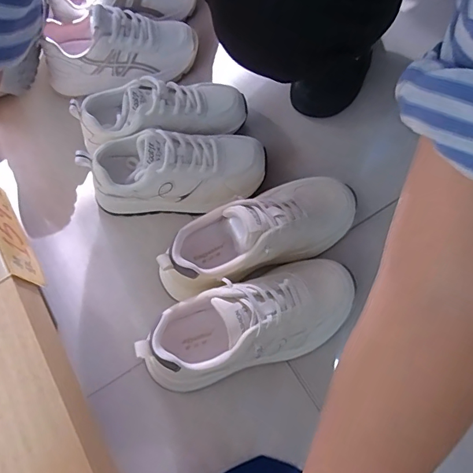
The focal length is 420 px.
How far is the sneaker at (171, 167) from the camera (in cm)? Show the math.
Edges: (76, 161), (265, 159)
Actual size parallel to the image plane ≈ 24.7 cm
Size in the image = √((265 − 76)² + (161 − 159)²) = 189 px
Depth = focal length × actual size ÷ size in the image = 420 × 24.7 ÷ 189 = 54.9 cm
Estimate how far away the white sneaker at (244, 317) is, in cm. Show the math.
Edges: (136, 357), (355, 287)
Actual size parallel to the image plane ≈ 25.3 cm
Size in the image = √((355 − 136)² + (357 − 287)²) = 230 px
Depth = focal length × actual size ÷ size in the image = 420 × 25.3 ÷ 230 = 46.2 cm
